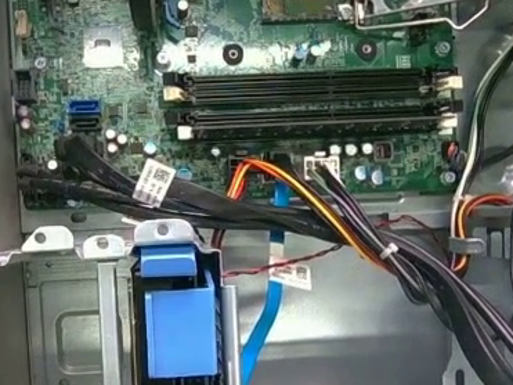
Check which of the blue bracket @ (183, 331) and the motherboard @ (185, 35) is farther from the camera. Format: JSON
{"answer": "motherboard"}
Do you know how wide the blue bracket @ (183, 331) is (centimeters)? Format: JSON
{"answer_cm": 2.2}
Quick question, how long is the blue bracket @ (183, 331) (centimeters)? Format: JSON
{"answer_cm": 4.0}
